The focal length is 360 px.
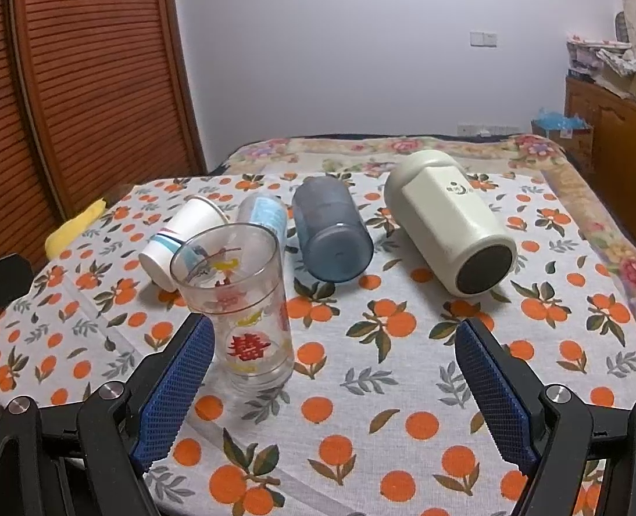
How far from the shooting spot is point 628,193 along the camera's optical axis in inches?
47.36

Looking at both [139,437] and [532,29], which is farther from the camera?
[532,29]

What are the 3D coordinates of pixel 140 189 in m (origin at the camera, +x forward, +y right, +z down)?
(0.584, -0.324, -0.117)

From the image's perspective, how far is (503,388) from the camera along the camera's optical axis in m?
0.08

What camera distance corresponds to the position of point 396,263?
1.138 ft

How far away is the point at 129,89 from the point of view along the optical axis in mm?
1000

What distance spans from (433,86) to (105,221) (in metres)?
2.10

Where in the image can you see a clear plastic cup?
(263, 212)

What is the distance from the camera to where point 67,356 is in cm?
27.5

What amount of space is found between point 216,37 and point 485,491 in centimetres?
259.4

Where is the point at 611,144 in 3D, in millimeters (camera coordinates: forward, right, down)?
(1304, 1510, -544)

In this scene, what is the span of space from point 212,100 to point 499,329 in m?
2.54

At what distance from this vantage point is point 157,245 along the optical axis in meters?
0.32

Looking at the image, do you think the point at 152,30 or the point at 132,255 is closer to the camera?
the point at 132,255

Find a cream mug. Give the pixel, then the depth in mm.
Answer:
[449,226], 273 mm

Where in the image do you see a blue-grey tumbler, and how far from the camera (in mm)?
(333, 229), 300 mm

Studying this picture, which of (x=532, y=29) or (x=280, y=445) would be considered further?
(x=532, y=29)

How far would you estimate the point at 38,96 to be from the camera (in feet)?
2.11

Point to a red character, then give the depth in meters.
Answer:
(248,347), 0.209 meters

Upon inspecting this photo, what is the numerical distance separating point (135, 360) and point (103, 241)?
257mm

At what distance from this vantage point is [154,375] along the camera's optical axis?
84 millimetres
